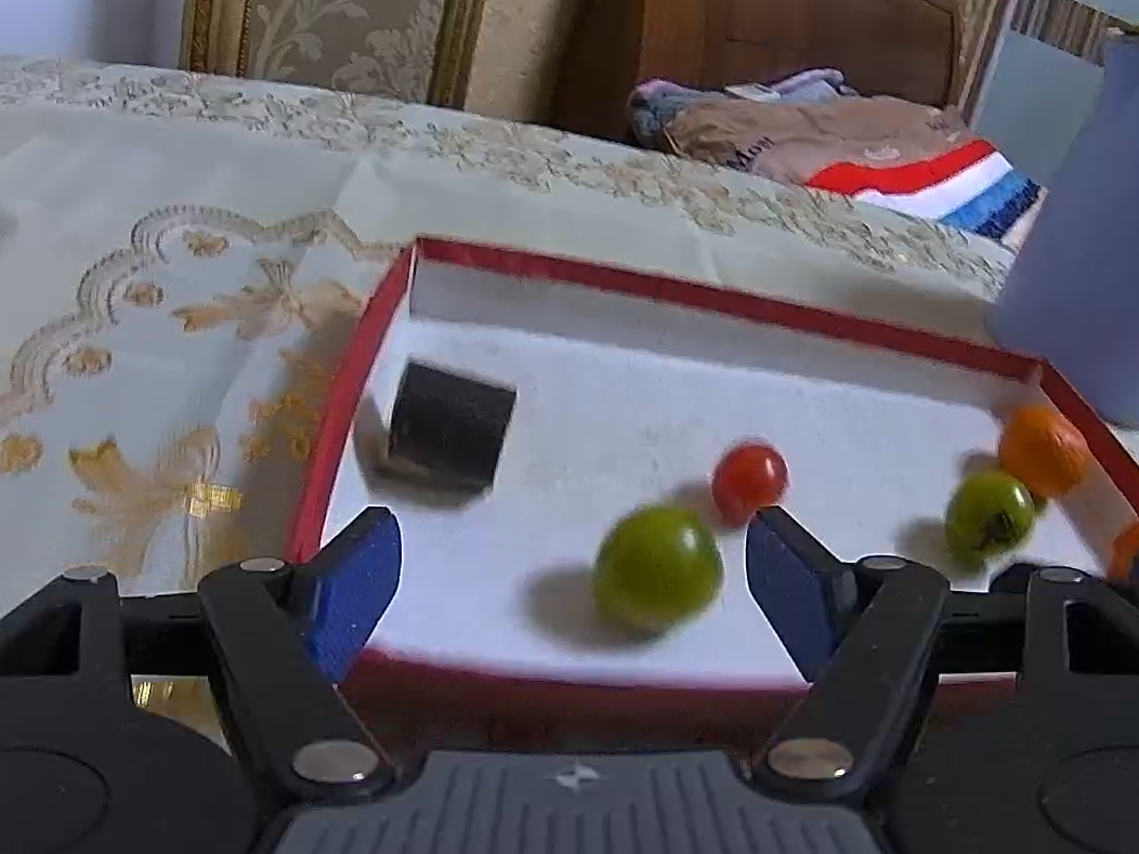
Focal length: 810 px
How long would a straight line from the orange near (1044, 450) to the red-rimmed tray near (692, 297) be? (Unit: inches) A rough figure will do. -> 7 inches.
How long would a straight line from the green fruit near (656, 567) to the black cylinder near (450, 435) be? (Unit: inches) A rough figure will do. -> 3 inches.
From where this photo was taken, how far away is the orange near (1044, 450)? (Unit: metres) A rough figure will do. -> 0.30 metres.
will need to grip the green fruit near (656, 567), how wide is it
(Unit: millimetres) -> 36 millimetres.
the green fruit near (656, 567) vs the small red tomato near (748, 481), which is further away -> The small red tomato.
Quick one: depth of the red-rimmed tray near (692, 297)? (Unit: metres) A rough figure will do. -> 0.34 metres.
